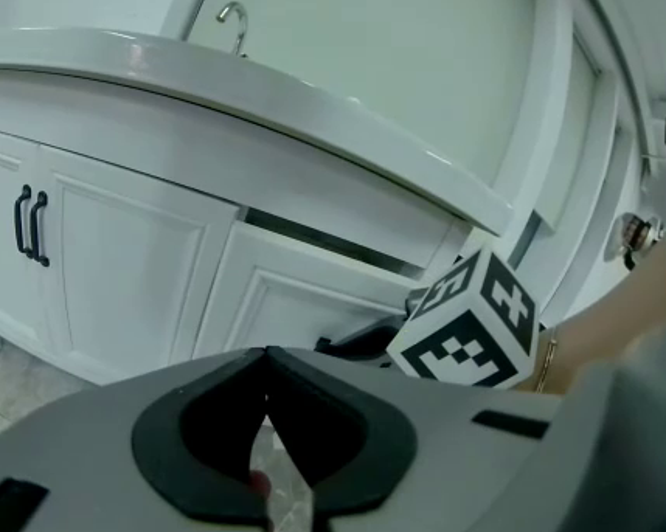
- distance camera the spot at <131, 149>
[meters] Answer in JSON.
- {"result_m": 0.173}
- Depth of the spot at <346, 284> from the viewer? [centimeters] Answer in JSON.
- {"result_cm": 35.0}
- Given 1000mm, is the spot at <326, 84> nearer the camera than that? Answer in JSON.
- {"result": true}
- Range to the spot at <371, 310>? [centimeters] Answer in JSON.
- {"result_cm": 39.4}
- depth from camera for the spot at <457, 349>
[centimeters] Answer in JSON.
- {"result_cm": 13.3}
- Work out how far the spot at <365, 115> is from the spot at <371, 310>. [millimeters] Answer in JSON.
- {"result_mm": 288}
